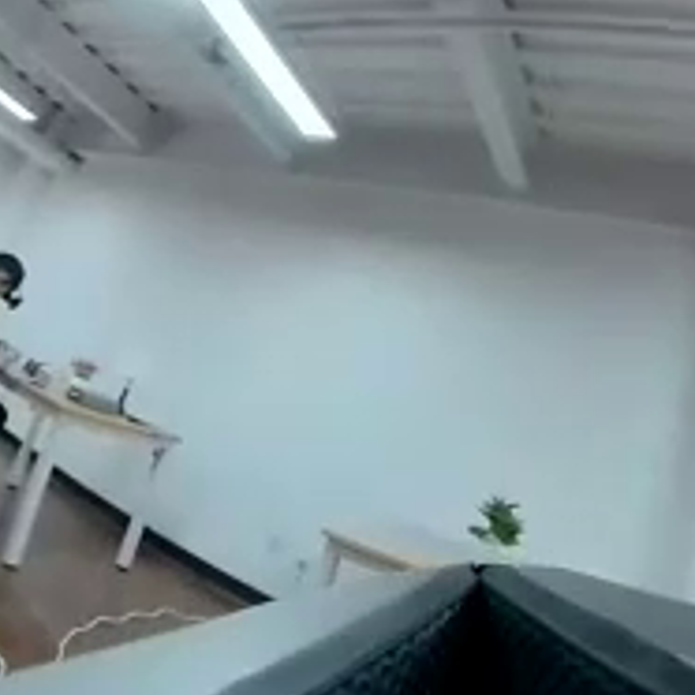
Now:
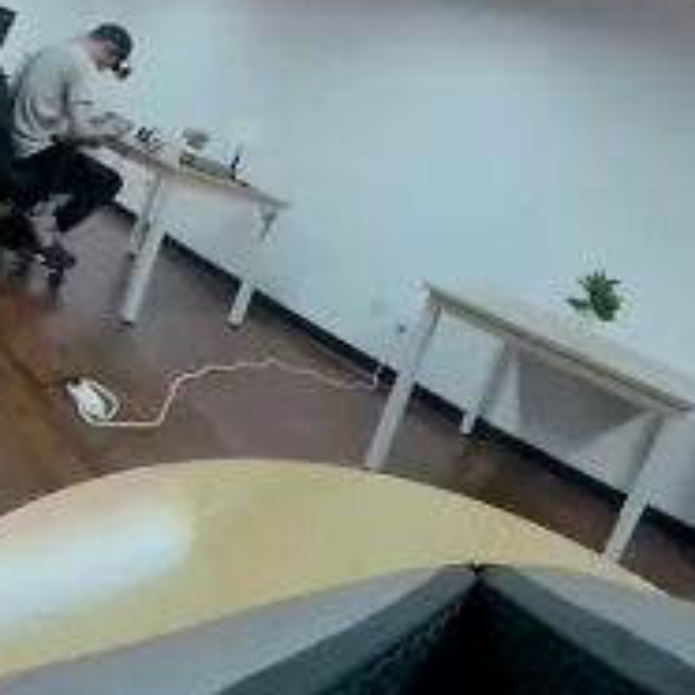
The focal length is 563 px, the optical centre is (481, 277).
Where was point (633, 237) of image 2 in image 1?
[526, 449]
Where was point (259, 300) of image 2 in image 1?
[149, 539]
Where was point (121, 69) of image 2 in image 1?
[12, 298]
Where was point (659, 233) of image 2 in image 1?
[551, 442]
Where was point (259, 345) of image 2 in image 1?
[150, 591]
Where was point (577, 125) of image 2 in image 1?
[463, 348]
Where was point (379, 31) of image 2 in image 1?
[269, 261]
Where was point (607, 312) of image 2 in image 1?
[509, 536]
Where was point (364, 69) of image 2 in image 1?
[254, 298]
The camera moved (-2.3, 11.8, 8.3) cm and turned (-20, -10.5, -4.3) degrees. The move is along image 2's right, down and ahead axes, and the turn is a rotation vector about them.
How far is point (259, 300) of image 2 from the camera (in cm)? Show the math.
In image 1: (149, 539)
Lens distortion: too large to triangulate
Estimated depth: about 316.7 cm
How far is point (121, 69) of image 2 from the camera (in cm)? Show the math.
In image 1: (12, 298)
Lens distortion: too large to triangulate
Estimated depth: about 219.1 cm
